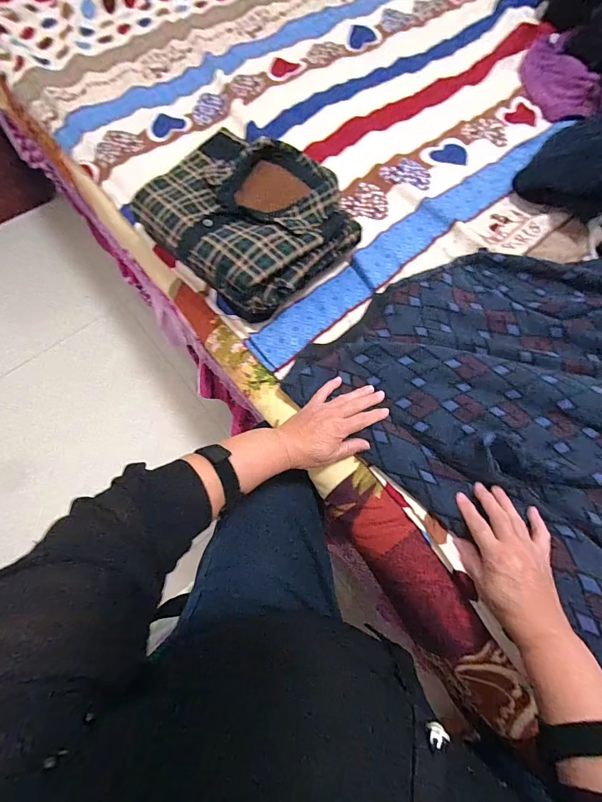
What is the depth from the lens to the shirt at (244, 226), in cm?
57.4
